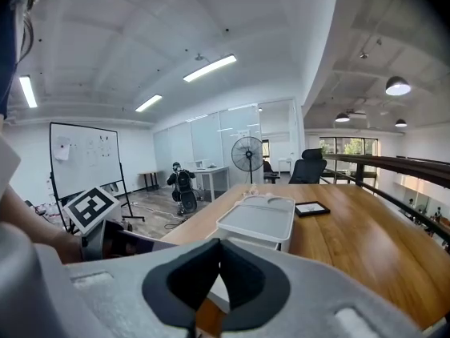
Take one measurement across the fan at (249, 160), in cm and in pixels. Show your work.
Real size ≈ 72.6 cm
Edge pixels: (232, 160), (262, 160)
Apparent size = 262 − 232 = 30 px
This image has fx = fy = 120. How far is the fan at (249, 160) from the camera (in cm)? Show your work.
Depth = focal length × real size ÷ apparent size = 120 × 72.6 ÷ 30 = 290.4 cm
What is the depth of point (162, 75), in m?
2.376
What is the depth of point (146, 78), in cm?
237.0
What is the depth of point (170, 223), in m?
1.991
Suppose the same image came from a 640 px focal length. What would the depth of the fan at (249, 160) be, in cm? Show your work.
Depth = focal length × real size ÷ apparent size = 640 × 72.6 ÷ 30 = 1548.8 cm
